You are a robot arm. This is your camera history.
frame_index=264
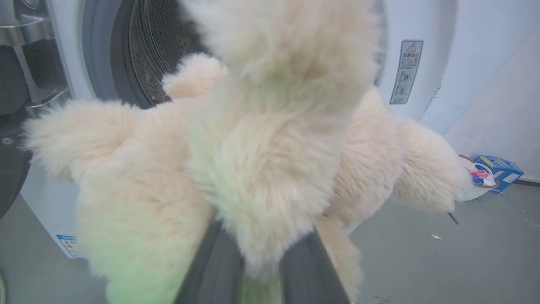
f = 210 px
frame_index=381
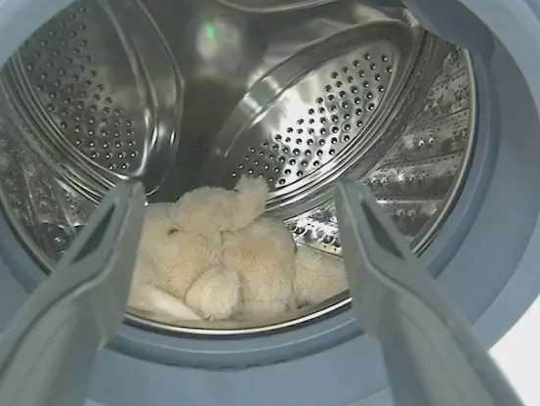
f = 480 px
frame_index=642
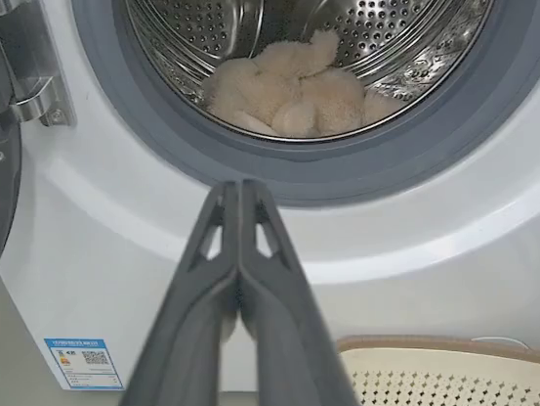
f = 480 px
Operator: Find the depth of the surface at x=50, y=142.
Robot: 39.5 cm
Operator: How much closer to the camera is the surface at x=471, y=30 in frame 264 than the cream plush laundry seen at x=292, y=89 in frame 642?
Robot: 34.2 cm
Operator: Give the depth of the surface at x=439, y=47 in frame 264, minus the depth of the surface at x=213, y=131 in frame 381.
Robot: -35.7 cm
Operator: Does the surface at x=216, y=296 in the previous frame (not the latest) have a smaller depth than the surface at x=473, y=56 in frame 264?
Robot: No
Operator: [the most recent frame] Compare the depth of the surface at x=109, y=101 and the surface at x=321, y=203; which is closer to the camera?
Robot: The surface at x=109, y=101
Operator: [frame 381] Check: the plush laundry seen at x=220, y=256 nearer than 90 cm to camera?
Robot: Yes
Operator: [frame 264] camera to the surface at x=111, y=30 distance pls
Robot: 21.0 cm
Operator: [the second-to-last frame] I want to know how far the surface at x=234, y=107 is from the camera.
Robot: 59.5 cm
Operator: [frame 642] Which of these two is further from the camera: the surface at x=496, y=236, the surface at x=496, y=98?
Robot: The surface at x=496, y=236
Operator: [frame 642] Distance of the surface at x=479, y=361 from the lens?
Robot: 51.3 cm
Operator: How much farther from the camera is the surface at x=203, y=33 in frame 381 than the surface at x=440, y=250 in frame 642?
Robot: 10.8 cm
